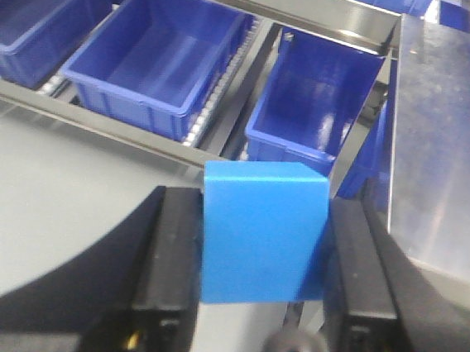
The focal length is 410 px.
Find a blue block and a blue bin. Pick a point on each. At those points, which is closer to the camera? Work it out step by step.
Blue block: pixel (266, 207), depth ≈ 10.6 cm
Blue bin: pixel (147, 70), depth ≈ 126.9 cm
Depths: 10.6 < 126.9
Closer: blue block
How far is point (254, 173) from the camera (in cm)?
10.6
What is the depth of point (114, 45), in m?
1.222
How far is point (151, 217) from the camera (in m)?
0.097
